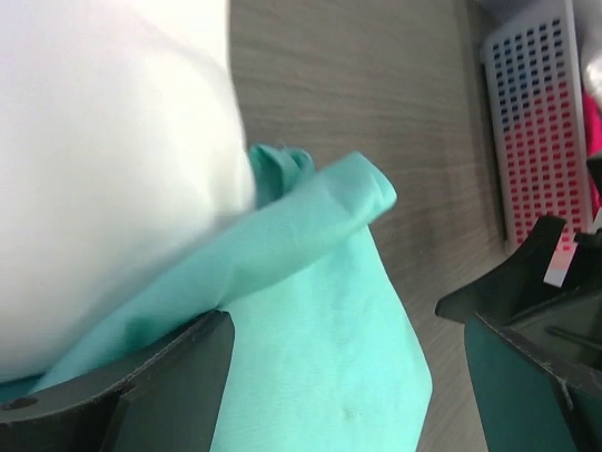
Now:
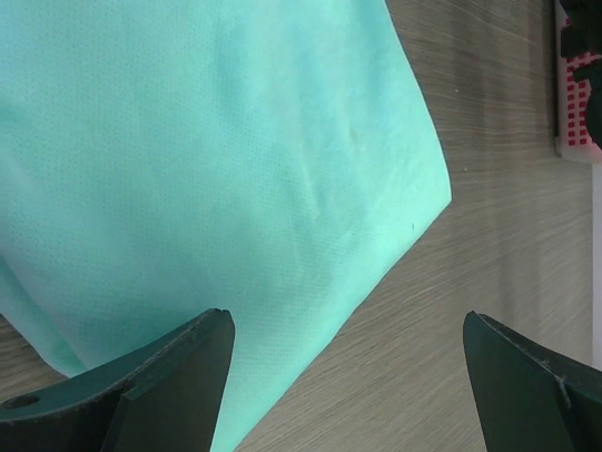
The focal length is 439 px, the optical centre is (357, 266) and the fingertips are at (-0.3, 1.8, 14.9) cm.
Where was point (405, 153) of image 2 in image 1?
[394, 390]
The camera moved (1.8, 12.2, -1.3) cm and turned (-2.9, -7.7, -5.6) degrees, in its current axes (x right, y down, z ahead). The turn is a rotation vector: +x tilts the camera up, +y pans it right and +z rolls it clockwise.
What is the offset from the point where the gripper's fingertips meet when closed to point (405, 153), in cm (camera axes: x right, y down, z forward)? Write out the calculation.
Match in image 1: (394, 390)
Lens distortion: small
With the camera's turn undone = (394, 390) rotated by (2.9, 7.7, 5.6) degrees = (442, 374)
Shift in y = 374 - 153 = 221 px
Pixels from centre = 374 - 266 = 108 px
Depth = (focal length * move down - pixels from centre * move ahead) / shift = (439 * 12.2 - 108 * (-1.3)) / 221 = (5355.8 - (-140.4)) / 221 = 5496.2 / 221 = 24.9 cm
Right of the camera = (x - centre x) * depth / focal length = (405 - 357) * 24.9 / 439 = 2.7 cm
Down from the camera = (y - centre y) * depth / focal length = (153 - 266) * 24.9 / 439 = -6.4 cm
From the fingertips = (right, down, depth) - fingertips = (2.7, -6.4, 24.9) - (-0.3, 1.8, 14.9) = (3.0, -8.2, 10.0) cm
Would closing now pinch that exact spot? no
